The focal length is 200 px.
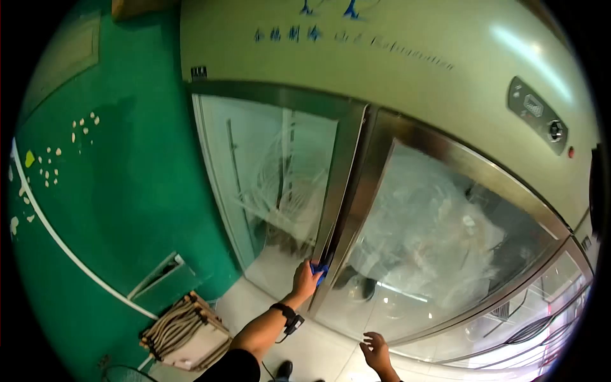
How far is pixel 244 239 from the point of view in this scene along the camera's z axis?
43.85 inches

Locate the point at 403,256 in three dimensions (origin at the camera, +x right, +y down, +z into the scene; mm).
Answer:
(302, 201, 536)

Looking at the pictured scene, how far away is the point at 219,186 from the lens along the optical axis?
78.2 cm

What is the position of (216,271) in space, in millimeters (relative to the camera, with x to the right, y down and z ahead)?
(-567, 495, 1064)

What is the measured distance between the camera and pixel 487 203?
1.54 meters

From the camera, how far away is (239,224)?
101.0 centimetres

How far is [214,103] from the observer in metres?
0.58

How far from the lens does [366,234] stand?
0.55 m

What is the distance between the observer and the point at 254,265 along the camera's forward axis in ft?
4.36

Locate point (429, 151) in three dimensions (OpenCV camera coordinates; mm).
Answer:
(197, -66, 264)

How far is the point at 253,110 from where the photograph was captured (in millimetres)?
730

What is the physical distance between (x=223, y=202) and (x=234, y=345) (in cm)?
63.8

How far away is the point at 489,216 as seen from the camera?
1.66 meters

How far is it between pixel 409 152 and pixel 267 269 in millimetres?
1238
